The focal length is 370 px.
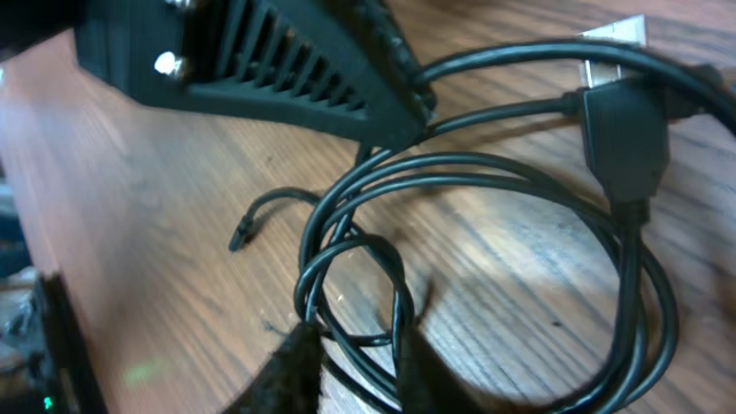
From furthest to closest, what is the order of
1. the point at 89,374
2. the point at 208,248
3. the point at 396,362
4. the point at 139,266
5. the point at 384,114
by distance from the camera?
the point at 89,374 → the point at 139,266 → the point at 208,248 → the point at 396,362 → the point at 384,114

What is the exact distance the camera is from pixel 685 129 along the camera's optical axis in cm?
11.3

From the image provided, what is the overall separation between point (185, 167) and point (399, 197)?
0.605 ft

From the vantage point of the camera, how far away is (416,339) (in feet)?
0.267

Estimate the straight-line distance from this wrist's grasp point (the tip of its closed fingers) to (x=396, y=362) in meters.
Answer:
0.081

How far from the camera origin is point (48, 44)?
474 millimetres

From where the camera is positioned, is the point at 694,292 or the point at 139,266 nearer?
the point at 694,292

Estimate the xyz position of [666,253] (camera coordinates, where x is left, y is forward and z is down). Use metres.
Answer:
(-0.094, 0.115, 0.015)

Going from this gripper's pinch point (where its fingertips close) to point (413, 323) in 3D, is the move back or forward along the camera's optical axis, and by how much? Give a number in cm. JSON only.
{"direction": "forward", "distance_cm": 6.5}

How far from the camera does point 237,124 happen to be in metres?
0.242

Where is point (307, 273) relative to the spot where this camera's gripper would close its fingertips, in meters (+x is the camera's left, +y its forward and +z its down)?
(0.022, 0.050, -0.009)

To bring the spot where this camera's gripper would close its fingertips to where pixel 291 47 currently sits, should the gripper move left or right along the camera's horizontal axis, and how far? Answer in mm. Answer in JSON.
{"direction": "left", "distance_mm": 18}

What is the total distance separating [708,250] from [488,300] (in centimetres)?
6.9

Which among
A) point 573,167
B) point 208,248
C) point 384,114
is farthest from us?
point 208,248

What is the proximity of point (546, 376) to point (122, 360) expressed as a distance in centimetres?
35.5

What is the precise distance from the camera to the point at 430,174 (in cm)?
13.6

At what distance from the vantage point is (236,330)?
237mm

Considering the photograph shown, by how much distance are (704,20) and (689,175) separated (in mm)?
47

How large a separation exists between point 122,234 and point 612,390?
37.4 cm

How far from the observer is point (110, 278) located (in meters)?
0.351

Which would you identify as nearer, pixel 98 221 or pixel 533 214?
pixel 533 214

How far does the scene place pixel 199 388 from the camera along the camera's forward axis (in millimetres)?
260

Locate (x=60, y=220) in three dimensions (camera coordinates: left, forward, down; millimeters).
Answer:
(359, 436, 18)

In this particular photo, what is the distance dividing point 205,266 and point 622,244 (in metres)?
0.242

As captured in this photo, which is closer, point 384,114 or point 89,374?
point 384,114

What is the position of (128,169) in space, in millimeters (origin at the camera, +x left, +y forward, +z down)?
(213, 333, -32)

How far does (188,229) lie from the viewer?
27.3cm
